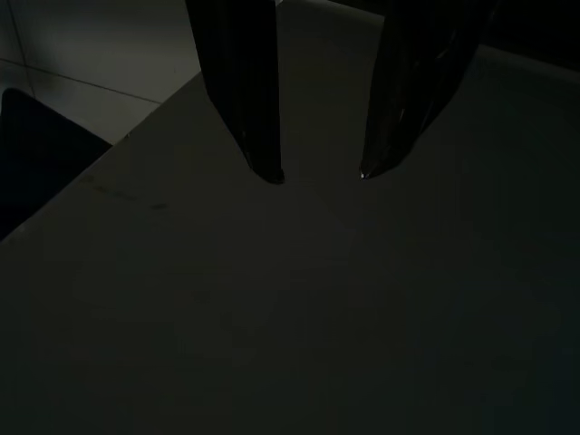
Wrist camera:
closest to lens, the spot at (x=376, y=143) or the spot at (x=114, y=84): spot at (x=376, y=143)
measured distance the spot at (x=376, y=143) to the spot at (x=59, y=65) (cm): 94.1
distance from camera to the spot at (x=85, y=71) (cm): 78.5
